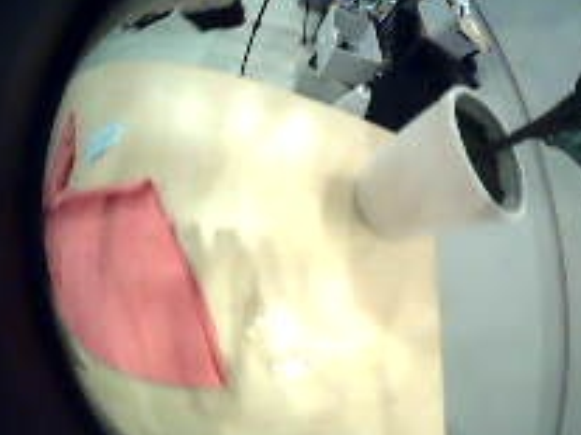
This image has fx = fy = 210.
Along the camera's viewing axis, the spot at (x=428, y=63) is 0.68 metres out.
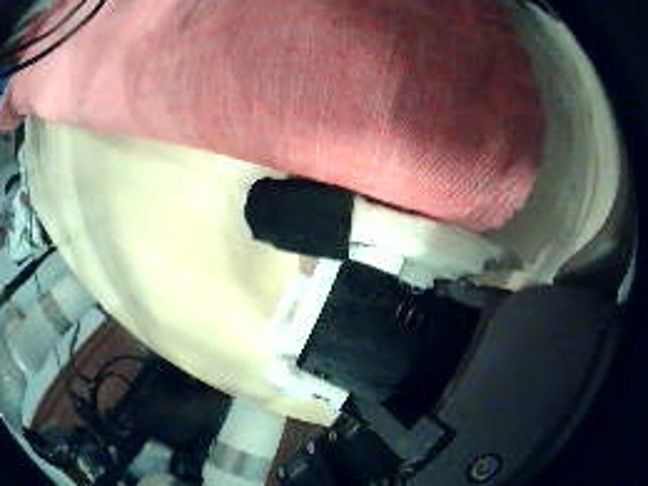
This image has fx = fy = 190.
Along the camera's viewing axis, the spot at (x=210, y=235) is 0.06 metres out.
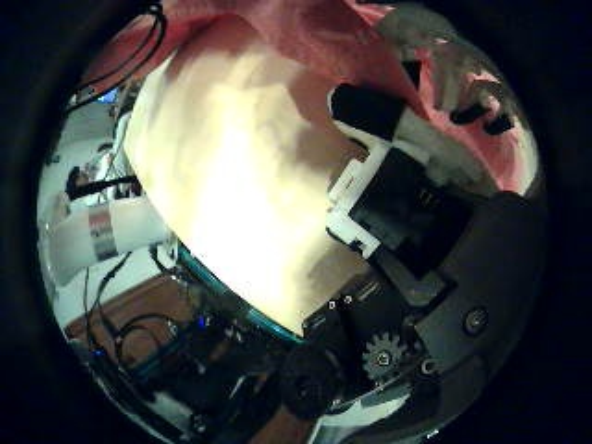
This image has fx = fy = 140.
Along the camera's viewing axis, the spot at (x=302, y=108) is 0.07 metres out.
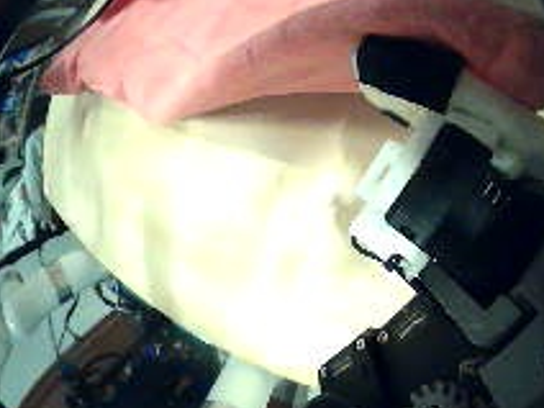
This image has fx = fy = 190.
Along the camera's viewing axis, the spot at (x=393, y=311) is 0.17 metres out.
